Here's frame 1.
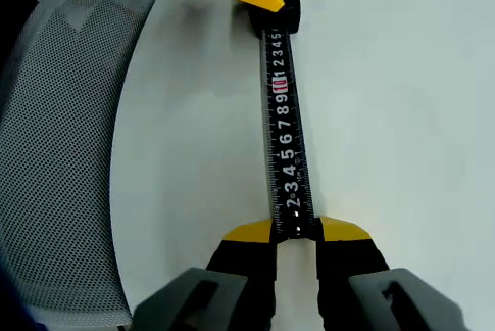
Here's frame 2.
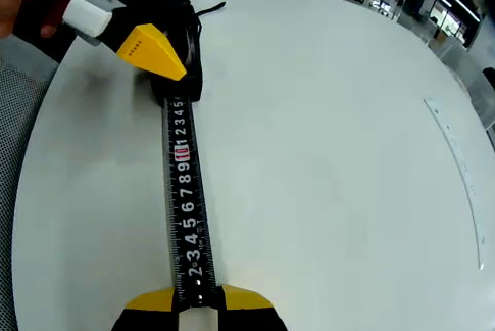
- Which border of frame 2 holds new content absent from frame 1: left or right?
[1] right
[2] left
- [1]
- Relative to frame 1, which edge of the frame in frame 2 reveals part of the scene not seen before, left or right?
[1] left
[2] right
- [2]
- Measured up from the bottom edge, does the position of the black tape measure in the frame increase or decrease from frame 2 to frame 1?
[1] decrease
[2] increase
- [2]
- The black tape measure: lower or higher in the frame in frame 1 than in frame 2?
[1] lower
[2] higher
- [2]
